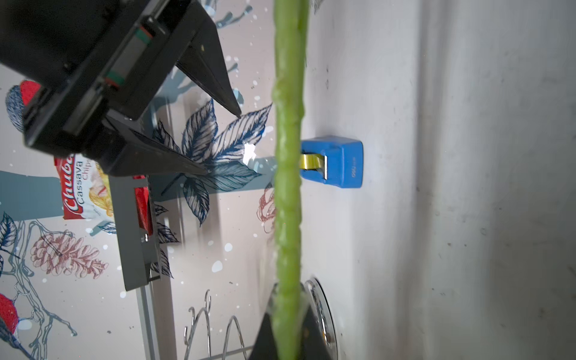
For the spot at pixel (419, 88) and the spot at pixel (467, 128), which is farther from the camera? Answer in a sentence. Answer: The spot at pixel (419, 88) is deeper.
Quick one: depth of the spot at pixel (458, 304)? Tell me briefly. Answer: 0.134m from the camera.
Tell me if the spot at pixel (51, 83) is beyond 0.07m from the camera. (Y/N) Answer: Y
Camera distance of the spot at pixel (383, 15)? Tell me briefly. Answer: Roughly 0.182m.
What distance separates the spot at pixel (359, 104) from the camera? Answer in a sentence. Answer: Its depth is about 0.229m.
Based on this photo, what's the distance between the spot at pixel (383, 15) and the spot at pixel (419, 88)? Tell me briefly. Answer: Approximately 0.081m.
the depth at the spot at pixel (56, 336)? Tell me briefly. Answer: Roughly 0.523m from the viewpoint.
